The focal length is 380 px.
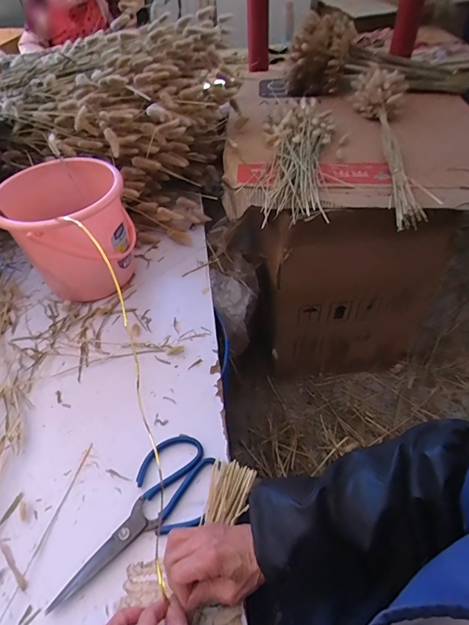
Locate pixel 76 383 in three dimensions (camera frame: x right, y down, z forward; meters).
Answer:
(-0.247, 0.111, 0.592)

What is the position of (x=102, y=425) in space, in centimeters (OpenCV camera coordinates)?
(-18.8, 16.1, 54.1)

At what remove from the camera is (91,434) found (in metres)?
0.534

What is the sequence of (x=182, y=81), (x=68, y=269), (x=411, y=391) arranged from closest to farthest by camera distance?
(x=68, y=269)
(x=182, y=81)
(x=411, y=391)

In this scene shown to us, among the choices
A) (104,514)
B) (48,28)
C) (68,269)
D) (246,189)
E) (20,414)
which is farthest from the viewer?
(48,28)

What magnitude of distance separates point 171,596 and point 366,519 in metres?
0.205

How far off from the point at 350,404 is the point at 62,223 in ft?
2.672

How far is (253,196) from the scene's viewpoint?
71.0 centimetres

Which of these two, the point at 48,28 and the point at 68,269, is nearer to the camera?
the point at 68,269

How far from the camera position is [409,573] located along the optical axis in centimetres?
34.4

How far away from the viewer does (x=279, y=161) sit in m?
0.732

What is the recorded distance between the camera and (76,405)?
566 mm

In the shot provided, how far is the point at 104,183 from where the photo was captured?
69.6cm

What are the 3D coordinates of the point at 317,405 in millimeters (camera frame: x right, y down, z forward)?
(225, 252, 1030)

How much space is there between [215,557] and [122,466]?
19.9 centimetres

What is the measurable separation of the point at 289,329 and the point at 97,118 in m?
0.613

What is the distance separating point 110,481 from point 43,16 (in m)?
1.878

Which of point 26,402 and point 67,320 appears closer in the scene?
point 26,402

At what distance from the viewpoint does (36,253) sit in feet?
2.023

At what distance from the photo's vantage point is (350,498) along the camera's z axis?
0.365 meters

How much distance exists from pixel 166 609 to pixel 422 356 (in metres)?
0.937

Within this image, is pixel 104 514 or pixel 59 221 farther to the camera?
pixel 59 221

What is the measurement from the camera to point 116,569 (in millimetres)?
419
